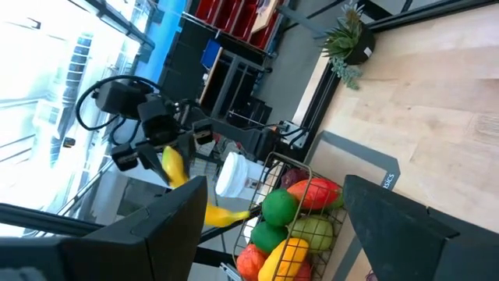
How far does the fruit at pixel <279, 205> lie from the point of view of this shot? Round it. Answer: 19 inches.
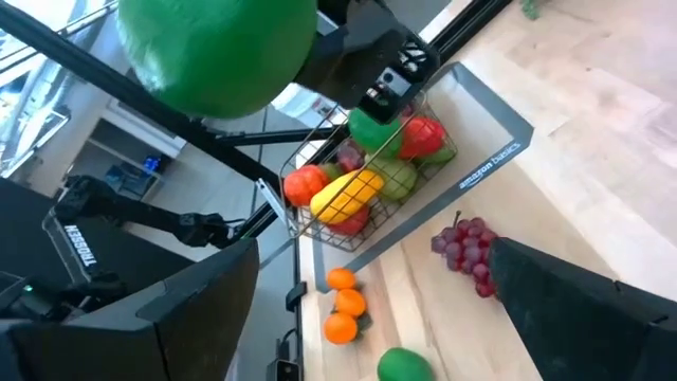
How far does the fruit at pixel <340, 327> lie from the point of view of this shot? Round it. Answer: 18 inches.
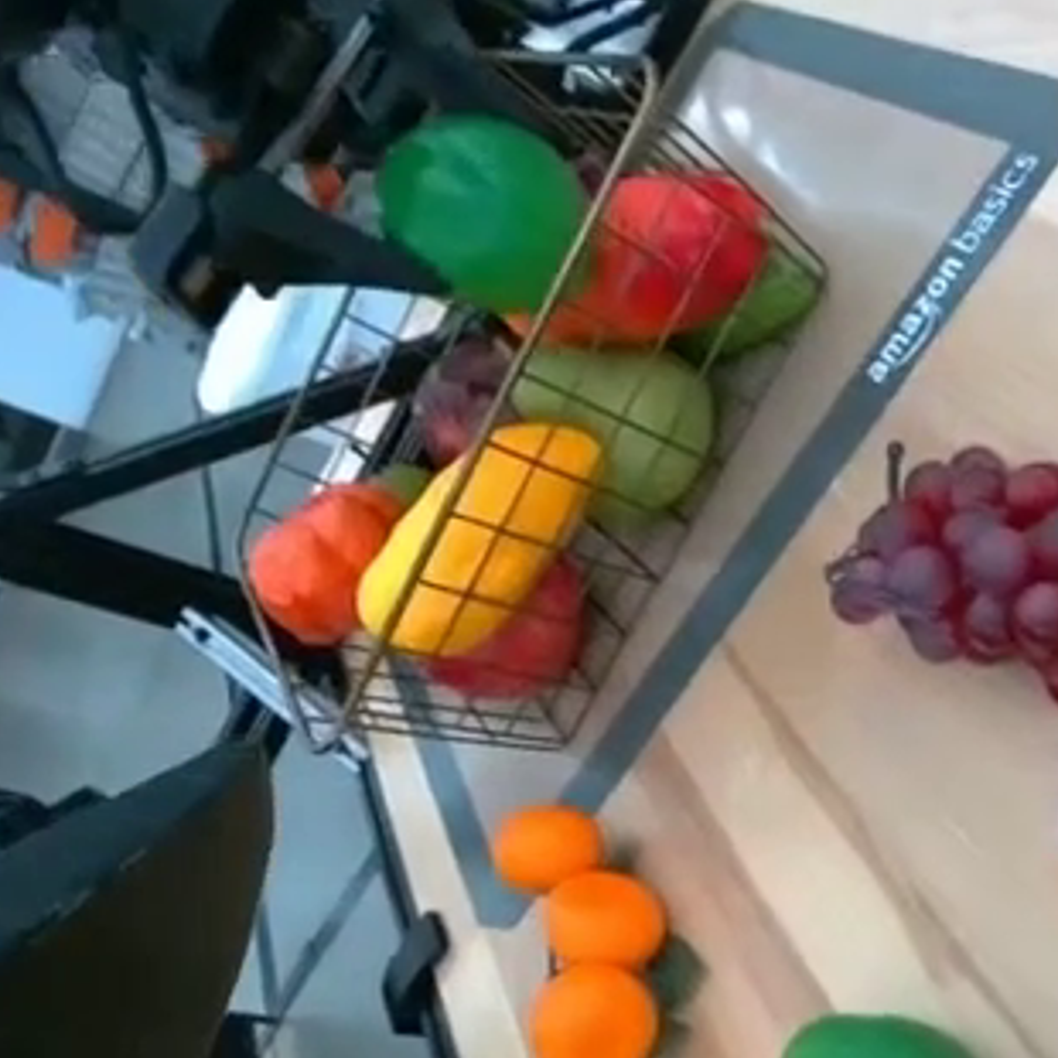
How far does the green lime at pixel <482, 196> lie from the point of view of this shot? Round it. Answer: 15 inches.
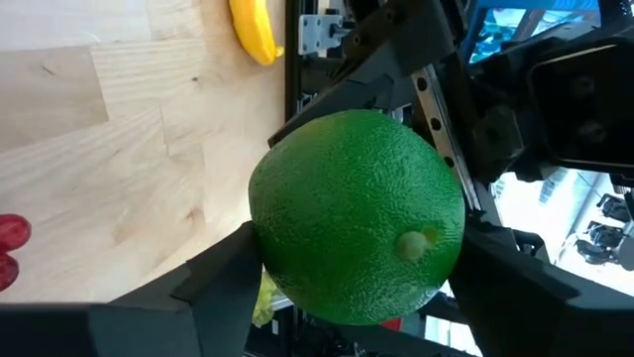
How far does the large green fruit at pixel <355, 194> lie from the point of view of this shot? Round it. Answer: 3 inches.
